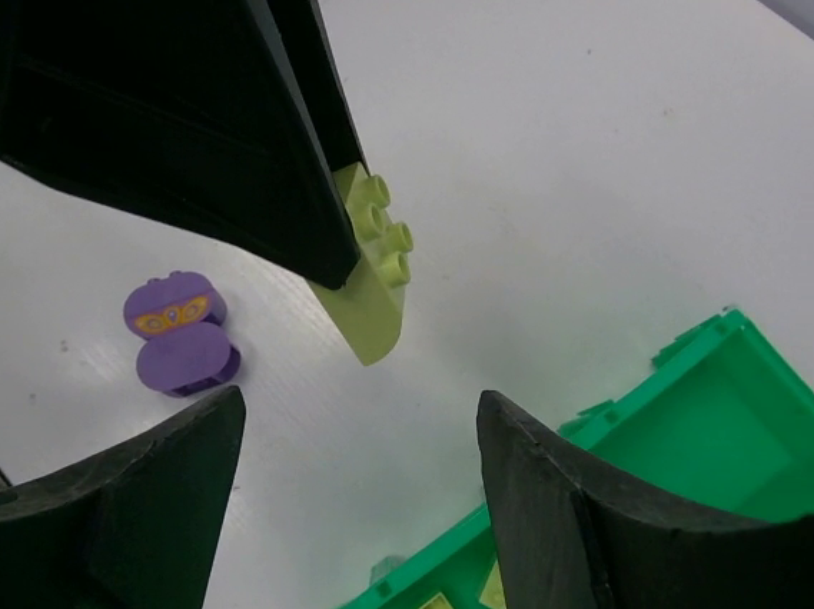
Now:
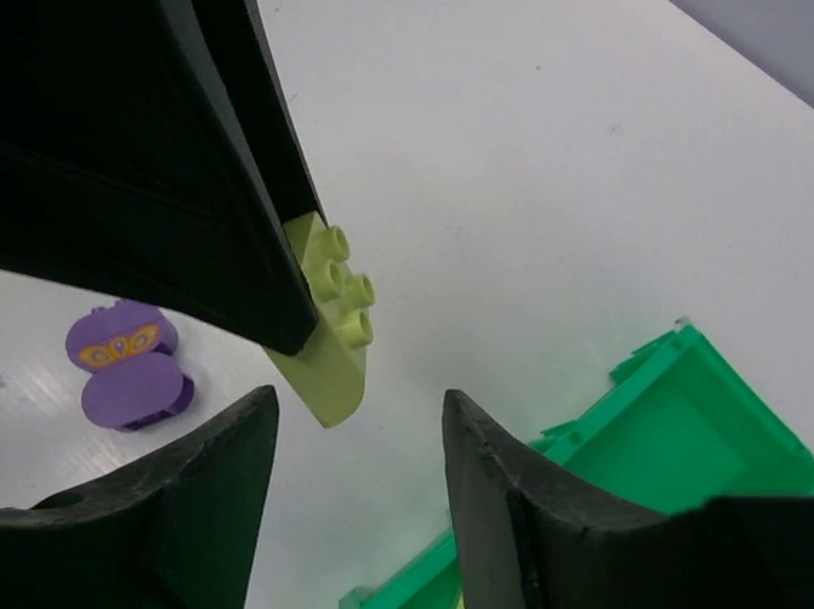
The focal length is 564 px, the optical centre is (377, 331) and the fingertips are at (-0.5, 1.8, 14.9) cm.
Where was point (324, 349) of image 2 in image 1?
[365, 287]
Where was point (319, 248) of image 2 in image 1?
[362, 194]
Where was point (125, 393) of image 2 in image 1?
[176, 360]
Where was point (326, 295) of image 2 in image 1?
[368, 235]
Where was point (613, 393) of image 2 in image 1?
[652, 377]
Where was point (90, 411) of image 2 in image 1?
[144, 375]
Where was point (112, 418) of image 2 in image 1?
[163, 382]
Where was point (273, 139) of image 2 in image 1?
[322, 87]
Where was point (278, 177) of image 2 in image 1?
[326, 127]
